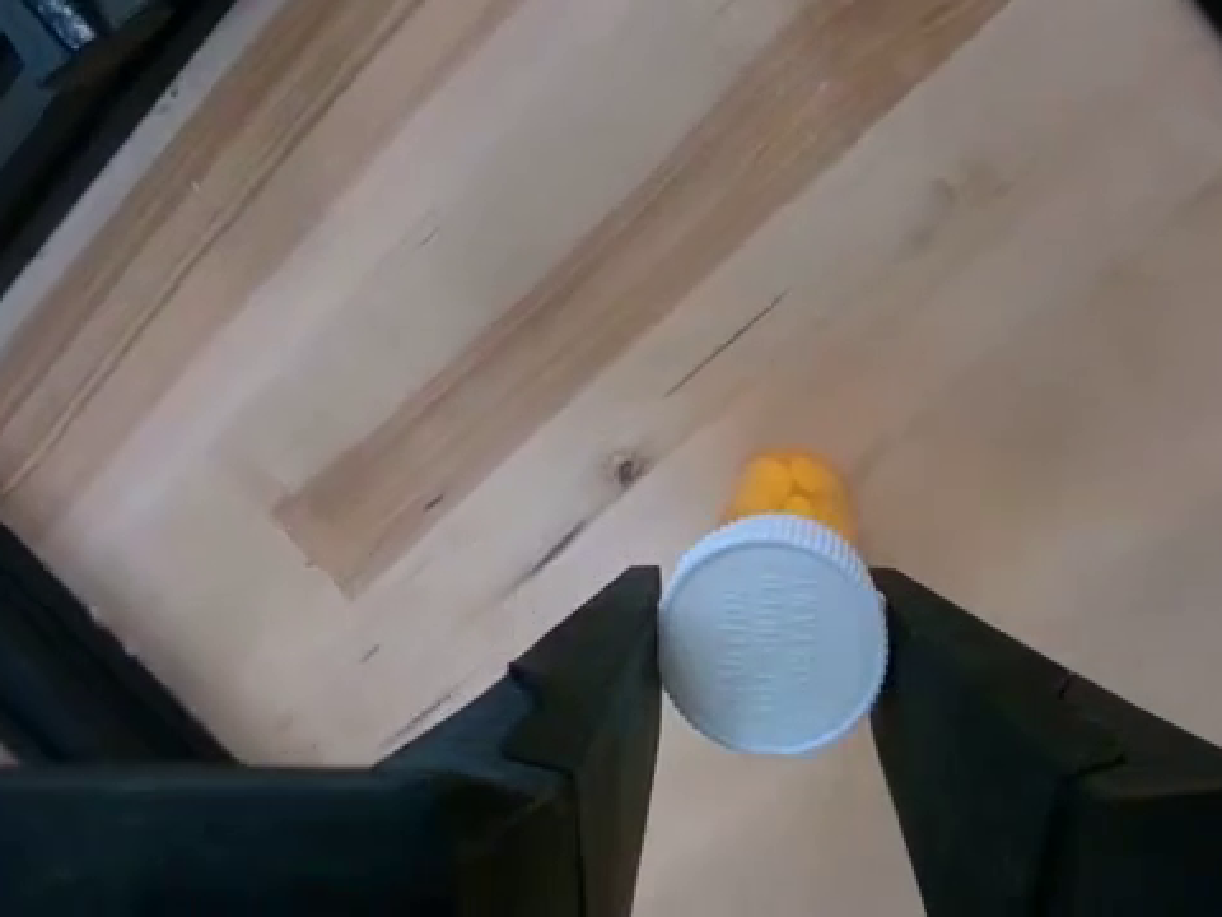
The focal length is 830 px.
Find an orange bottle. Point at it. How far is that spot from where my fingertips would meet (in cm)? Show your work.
Where the fingertips would meet: pixel (777, 609), depth ≈ 11.0 cm
Orange bottle: pixel (770, 625), depth ≈ 8.9 cm
Forward = object depth − fingertip depth = 8.9 − 11.0 = -2.1 cm
Right of the fingertips ≈ -0.3 cm
Down from the fingertips ≈ -0.2 cm
Total distance = √(forward² + right² + down²) = √((-2.1)² + (-0.3)² + (-0.2)²) = 2.1 cm
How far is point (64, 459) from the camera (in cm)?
17.1
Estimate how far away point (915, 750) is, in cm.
8.6
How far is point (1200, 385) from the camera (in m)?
0.139
